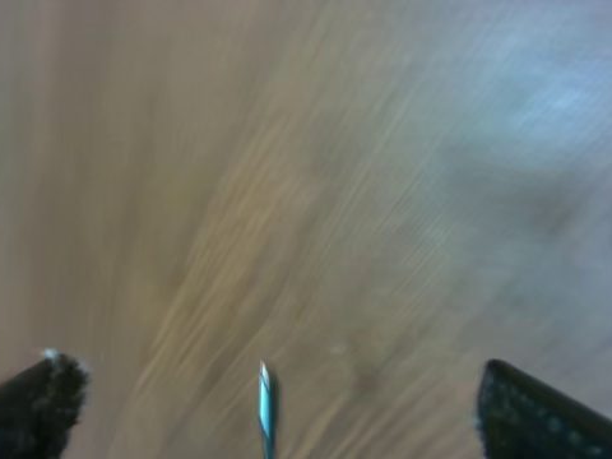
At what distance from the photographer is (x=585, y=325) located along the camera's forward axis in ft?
0.577

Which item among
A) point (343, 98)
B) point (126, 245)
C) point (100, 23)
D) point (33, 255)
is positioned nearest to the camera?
point (343, 98)

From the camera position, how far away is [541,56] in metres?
0.165

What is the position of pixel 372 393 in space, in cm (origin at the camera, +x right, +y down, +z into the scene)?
(4.1, 10.0, 25.5)

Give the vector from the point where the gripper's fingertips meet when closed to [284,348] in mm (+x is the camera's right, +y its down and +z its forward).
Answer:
(-11, 51, 202)

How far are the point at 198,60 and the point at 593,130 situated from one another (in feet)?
0.794

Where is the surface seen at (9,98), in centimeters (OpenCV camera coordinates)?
(-38.8, -17.1, 51.7)

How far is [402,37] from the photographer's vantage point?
198 millimetres

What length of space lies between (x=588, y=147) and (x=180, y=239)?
0.292m

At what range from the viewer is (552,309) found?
18.2 centimetres

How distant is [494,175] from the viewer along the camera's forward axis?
186 millimetres

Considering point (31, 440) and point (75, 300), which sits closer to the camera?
point (31, 440)

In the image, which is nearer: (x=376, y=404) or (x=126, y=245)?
(x=376, y=404)

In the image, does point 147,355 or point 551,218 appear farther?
point 147,355

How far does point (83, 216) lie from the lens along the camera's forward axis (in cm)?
47.4

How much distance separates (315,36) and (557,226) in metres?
0.153

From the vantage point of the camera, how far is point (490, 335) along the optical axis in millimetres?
202

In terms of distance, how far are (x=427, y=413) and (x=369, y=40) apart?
202 millimetres

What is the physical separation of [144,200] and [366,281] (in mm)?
237

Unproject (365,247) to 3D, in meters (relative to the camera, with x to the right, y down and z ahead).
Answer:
(0.033, 0.010, 0.236)

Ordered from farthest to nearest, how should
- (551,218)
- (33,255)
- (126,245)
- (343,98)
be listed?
(33,255)
(126,245)
(343,98)
(551,218)

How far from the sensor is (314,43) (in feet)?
0.748

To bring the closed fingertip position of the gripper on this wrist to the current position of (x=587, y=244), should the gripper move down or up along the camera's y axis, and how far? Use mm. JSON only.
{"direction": "up", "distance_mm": 28}

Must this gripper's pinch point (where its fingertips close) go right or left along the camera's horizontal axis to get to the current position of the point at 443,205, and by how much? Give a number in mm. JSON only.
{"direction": "right", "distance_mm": 71}

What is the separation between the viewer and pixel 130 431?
519mm

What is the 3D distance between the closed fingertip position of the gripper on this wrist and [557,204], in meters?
0.140

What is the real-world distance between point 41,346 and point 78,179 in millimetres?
418
